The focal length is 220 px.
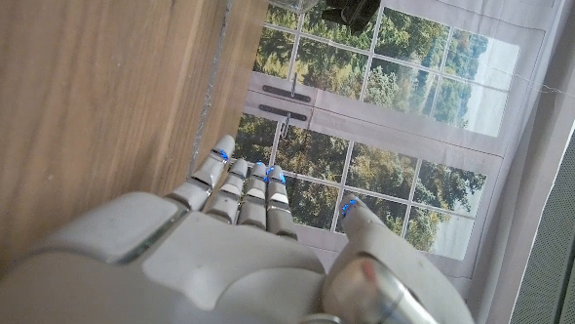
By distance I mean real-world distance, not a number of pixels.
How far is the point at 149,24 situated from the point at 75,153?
9.4 centimetres

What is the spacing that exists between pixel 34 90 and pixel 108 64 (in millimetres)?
42

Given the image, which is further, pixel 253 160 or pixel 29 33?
pixel 253 160

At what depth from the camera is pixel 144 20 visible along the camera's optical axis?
6.04 inches

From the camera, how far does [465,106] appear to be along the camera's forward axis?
23.48 inches

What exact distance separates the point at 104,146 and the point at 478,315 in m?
0.904

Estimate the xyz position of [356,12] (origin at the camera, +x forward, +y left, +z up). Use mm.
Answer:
(262, -80, 159)

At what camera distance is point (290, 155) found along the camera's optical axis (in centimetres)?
56.6

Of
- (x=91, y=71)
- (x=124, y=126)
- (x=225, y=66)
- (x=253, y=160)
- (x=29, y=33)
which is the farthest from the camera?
(x=253, y=160)

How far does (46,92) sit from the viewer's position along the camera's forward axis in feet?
0.335

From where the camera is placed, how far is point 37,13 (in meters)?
0.093

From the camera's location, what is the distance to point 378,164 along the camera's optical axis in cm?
58.5

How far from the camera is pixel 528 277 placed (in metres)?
1.056

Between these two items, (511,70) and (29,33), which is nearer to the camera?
(29,33)

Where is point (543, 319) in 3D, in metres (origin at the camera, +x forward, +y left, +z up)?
(0.974, -1.189, -0.677)

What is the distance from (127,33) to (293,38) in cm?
49.5

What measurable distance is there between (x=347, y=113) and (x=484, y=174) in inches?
16.45

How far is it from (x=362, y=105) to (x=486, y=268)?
21.88 inches

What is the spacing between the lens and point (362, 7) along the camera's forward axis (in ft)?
0.838

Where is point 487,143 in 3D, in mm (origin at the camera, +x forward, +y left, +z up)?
(601, -551, 44)

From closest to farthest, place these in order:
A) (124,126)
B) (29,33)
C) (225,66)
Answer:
(29,33) → (124,126) → (225,66)

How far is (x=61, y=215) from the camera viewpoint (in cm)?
12.3
